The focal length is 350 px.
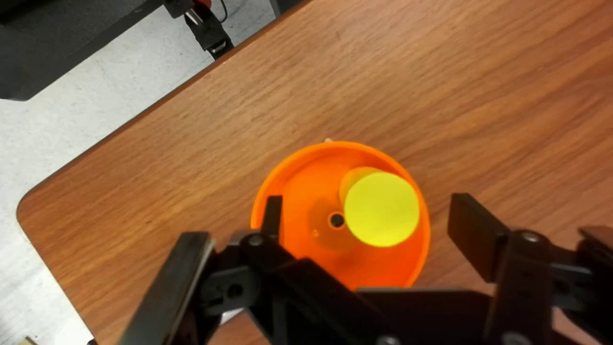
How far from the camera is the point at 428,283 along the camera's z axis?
20.7 cm

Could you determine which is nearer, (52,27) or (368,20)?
(368,20)

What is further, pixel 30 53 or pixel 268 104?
pixel 30 53

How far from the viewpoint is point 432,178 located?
7.92 inches

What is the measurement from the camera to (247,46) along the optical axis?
20.1cm

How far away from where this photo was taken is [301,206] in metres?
0.189

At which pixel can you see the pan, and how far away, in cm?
(306, 179), 18.6 cm

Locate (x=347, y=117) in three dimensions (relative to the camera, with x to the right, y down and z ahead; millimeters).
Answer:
(23, -32, 201)

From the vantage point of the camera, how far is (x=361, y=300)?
0.082 meters

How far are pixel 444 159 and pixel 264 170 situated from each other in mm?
104

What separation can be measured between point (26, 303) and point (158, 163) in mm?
1138

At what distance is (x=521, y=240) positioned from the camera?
0.385 feet

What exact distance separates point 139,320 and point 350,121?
14.9 cm

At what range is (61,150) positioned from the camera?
0.975 metres

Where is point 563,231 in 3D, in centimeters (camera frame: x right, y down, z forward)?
(14.6, 3.3, 20.0)

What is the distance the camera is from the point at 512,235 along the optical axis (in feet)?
0.401

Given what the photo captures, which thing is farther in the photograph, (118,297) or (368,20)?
(118,297)

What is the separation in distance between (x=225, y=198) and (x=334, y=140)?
0.073 meters
